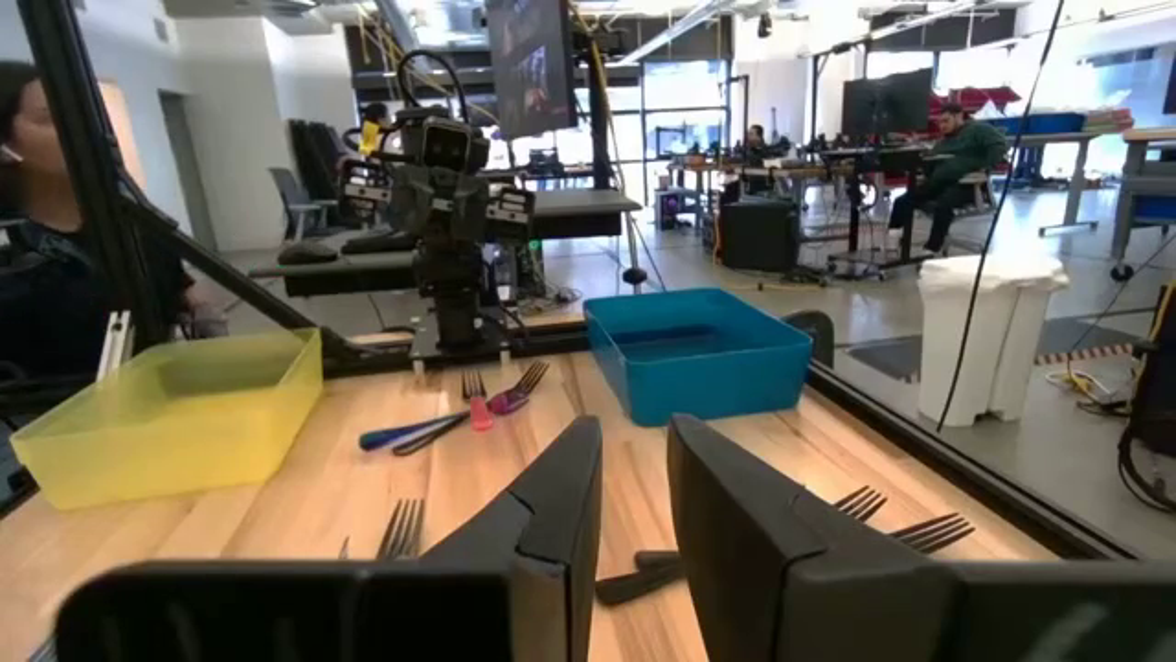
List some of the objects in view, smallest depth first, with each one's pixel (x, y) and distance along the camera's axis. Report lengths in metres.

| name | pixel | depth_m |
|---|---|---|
| metal fork | [656, 569] | 0.364 |
| metal fork | [928, 537] | 0.376 |
| metal fork | [401, 539] | 0.406 |
| yellow plastic bin | [278, 429] | 0.505 |
| blue handled utensil | [373, 440] | 0.541 |
| metal fork | [474, 392] | 0.659 |
| black office chair | [816, 324] | 0.725 |
| blue plastic bin | [704, 353] | 0.736 |
| computer monitor | [530, 41] | 1.203 |
| white trash bin | [1015, 289] | 2.122 |
| blue plastic bin | [1147, 206] | 3.432 |
| computer monitor | [895, 102] | 4.139 |
| blue plastic bin | [1059, 122] | 4.384 |
| black office chair | [298, 205] | 4.912 |
| computer monitor | [664, 136] | 5.196 |

